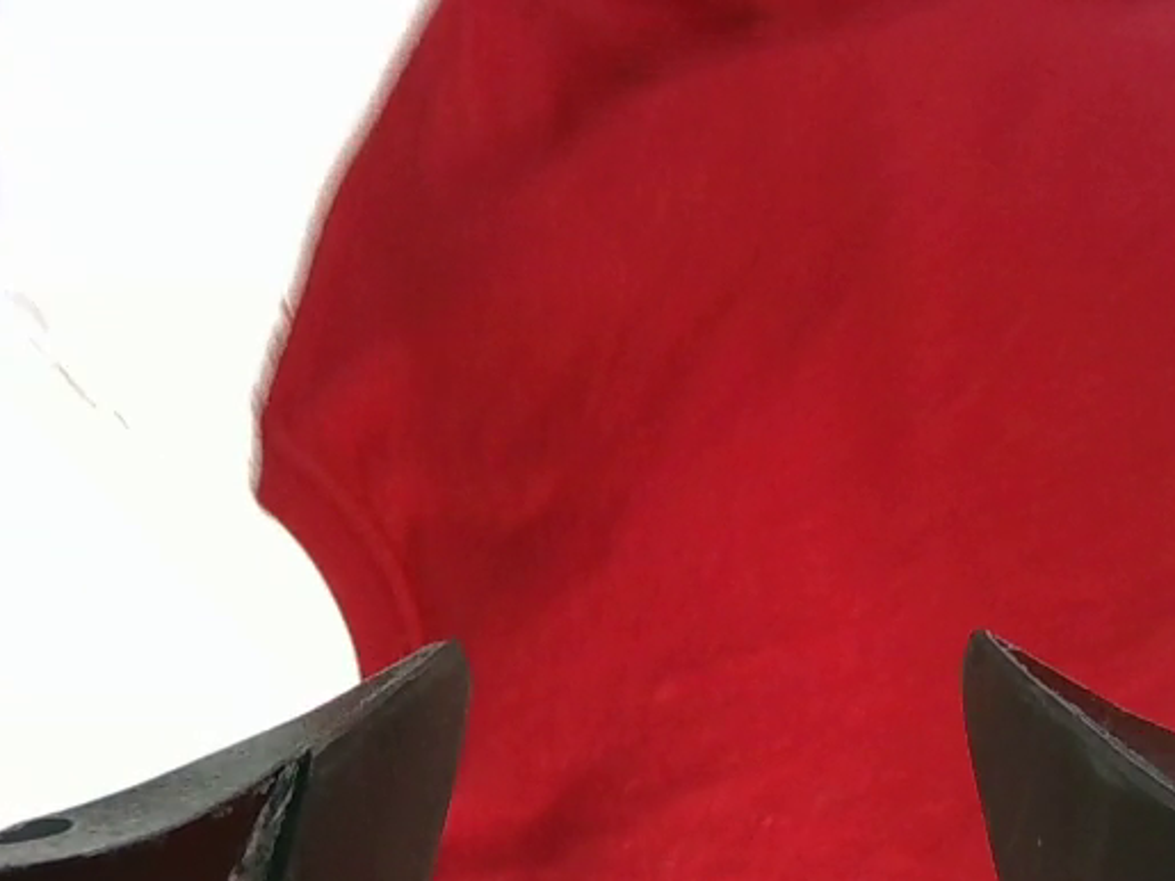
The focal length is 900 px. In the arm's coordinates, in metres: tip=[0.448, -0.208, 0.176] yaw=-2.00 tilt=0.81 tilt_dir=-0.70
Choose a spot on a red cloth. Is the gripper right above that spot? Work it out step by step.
Red cloth: at (749, 352)
Where the gripper would land: (593, 563)
Gap right in the picture: about 0.053 m
Gap up in the picture: about 0.069 m
Picture right, in the arm's axes = (cos(yaw), sin(yaw)) = (cos(-2.00), sin(-2.00)) = (-0.416, -0.909)
Picture up, in the arm's axes = (-sin(yaw), cos(yaw)) = (0.909, -0.416)
Move = gap right * picture right + gap up * picture up = 0.053 * (-0.416, -0.909) + 0.069 * (0.909, -0.416) = (0.041, -0.077) m
New position = tip + move = (0.448, -0.208) + (0.041, -0.077) = (0.489, -0.285) m
Distance to move = sqrt(0.041^2 + (-0.077)^2) = 0.087 m
Lined up (within 0.02 m)? 0.087 >= 0.02, so no
